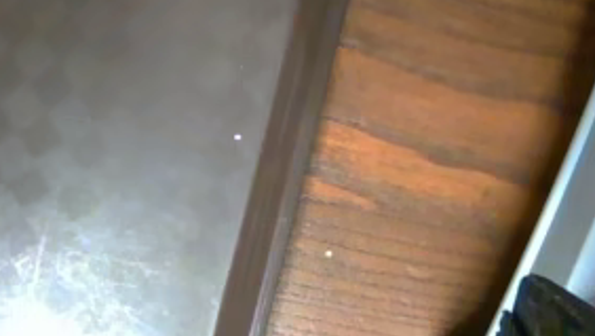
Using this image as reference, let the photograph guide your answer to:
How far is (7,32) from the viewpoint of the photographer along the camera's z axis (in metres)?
0.222

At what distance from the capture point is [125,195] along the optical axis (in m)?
0.232

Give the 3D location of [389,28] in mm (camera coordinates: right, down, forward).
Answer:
(31, -47, 233)

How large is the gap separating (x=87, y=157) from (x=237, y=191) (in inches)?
2.07

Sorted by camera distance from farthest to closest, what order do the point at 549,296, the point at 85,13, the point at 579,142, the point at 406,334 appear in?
the point at 406,334 → the point at 85,13 → the point at 579,142 → the point at 549,296

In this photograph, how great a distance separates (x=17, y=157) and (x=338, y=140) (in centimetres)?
11.0

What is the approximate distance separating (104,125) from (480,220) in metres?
0.131

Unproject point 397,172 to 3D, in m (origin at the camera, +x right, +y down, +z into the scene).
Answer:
(0.033, 0.001, 0.238)

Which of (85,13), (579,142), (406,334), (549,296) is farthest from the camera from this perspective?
(406,334)

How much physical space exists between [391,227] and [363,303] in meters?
0.028

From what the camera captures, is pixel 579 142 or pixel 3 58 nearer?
pixel 579 142

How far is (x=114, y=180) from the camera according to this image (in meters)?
0.231

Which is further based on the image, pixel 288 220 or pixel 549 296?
pixel 288 220

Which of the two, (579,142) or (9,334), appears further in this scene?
(9,334)

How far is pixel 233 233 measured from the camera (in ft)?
0.772

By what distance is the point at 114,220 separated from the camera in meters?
0.232

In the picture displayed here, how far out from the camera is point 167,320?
238mm

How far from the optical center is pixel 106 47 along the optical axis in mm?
225

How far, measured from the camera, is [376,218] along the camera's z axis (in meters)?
0.240

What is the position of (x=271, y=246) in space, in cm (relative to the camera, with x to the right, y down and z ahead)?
(-1.0, 2.6, 23.6)

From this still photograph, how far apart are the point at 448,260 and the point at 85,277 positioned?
12.3 centimetres

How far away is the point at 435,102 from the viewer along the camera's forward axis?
236 mm
